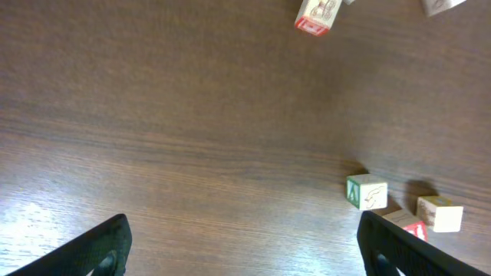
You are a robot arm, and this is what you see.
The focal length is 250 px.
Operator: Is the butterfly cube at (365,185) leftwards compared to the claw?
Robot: No
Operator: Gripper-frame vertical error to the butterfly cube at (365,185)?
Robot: You'd move 0.087m down.
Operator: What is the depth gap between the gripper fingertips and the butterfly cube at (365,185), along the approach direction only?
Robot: Looks like 0.143m.
